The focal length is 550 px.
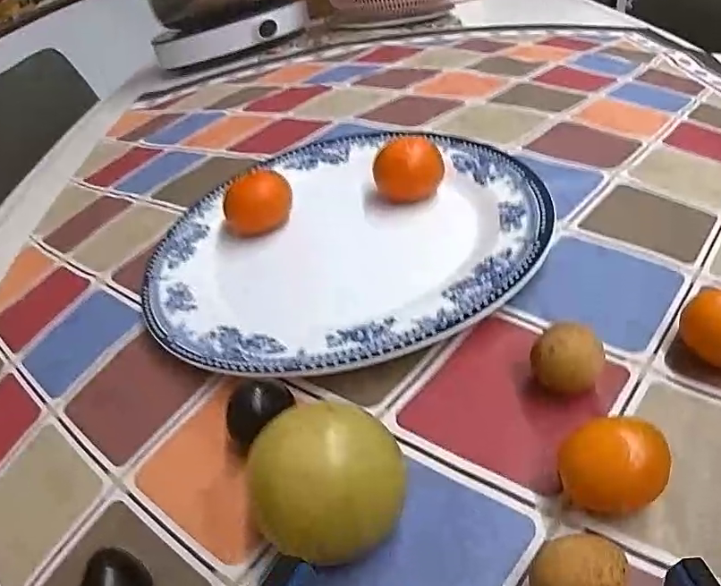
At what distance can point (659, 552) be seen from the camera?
0.442 feet

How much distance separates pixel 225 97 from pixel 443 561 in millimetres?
570

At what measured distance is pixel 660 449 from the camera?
0.462 feet

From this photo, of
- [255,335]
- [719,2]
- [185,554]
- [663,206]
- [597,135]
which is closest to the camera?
[185,554]

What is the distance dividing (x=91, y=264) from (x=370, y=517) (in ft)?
0.969

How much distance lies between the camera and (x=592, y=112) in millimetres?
404

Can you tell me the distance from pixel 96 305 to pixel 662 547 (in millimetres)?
313

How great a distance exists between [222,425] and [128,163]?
377 mm

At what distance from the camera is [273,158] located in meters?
0.371

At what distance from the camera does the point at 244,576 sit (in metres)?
0.160

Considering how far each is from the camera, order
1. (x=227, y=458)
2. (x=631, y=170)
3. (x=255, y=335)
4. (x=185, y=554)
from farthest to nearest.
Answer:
1. (x=631, y=170)
2. (x=255, y=335)
3. (x=227, y=458)
4. (x=185, y=554)

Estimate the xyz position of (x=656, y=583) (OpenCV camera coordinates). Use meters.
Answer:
(0.085, 0.084, 0.128)

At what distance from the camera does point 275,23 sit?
72.7 centimetres

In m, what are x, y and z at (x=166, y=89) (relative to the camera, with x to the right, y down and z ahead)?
(-0.285, -0.298, 0.719)

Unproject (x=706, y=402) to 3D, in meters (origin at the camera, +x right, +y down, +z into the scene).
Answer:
(0.129, 0.037, 0.174)

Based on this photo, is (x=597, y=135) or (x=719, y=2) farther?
(x=719, y=2)

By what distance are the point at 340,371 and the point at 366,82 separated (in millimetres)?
391

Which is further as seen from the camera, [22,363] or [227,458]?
[22,363]

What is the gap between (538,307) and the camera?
0.754 feet

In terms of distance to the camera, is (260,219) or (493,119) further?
(493,119)

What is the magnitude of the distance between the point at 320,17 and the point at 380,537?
951 millimetres

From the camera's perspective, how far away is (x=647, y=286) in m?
0.230

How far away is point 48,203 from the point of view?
47.8cm
